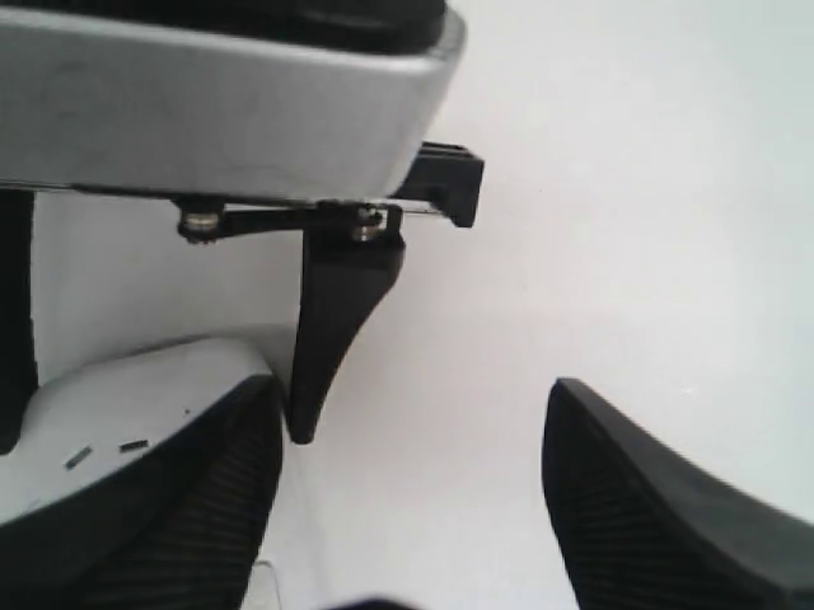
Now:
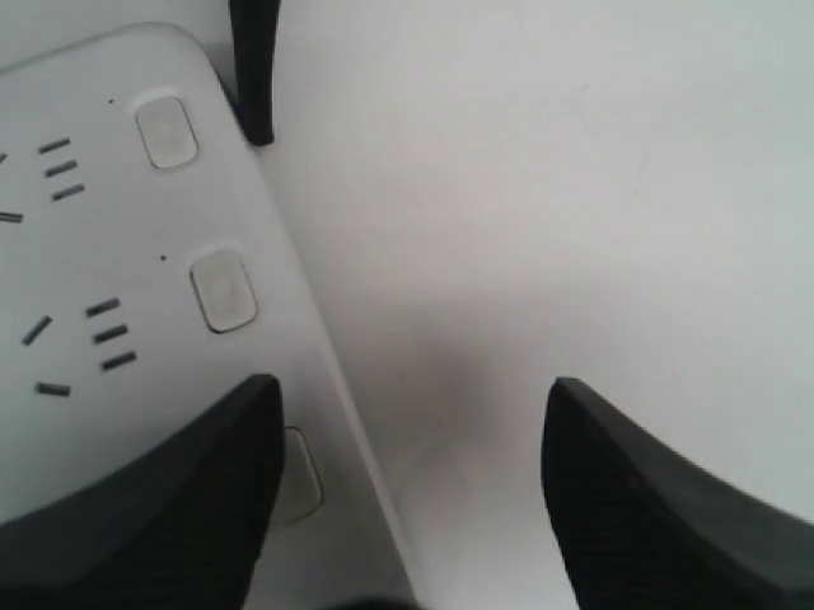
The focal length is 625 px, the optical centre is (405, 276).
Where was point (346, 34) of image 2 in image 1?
[383, 324]
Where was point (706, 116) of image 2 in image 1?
[676, 442]
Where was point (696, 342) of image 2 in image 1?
out of view
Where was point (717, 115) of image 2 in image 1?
[685, 443]
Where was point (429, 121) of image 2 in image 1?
[443, 414]
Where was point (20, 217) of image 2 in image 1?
hidden
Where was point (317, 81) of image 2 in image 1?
[353, 364]
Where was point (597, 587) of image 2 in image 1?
on the gripper
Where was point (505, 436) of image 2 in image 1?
out of view
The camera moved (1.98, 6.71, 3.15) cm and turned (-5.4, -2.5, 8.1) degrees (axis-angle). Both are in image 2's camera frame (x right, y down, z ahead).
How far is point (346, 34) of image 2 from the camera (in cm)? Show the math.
Same point in image 1: (383, 324)
Lens distortion: small
Without the rotation = (383, 324) rotated by (5.4, 2.5, -8.1) degrees = (413, 266)
Shift in y = 266 - 34 = 232 px
Pixels from centre = 266 - 276 = -10 px
Depth = (focal length · move down - pixels from centre · move ahead) / shift = (625 · 6.71 - (-10) · 3.15) / 232 = (4193.75 - (-31.5)) / 232 = 4225.25 / 232 = 18.2 cm
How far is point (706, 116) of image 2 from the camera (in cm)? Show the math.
Same point in image 1: (676, 442)
Lens distortion: small
Without the rotation = (676, 442) rotated by (5.4, 2.5, -8.1) degrees = (721, 342)
Shift in y = 342 - 116 = 226 px
Pixels from centre = 342 - 276 = 66 px
Depth = (focal length · move down - pixels from centre · move ahead) / shift = (625 · 6.71 - 66 · 3.15) / 226 = (4193.75 - 207.9) / 226 = 3985.85 / 226 = 17.6 cm
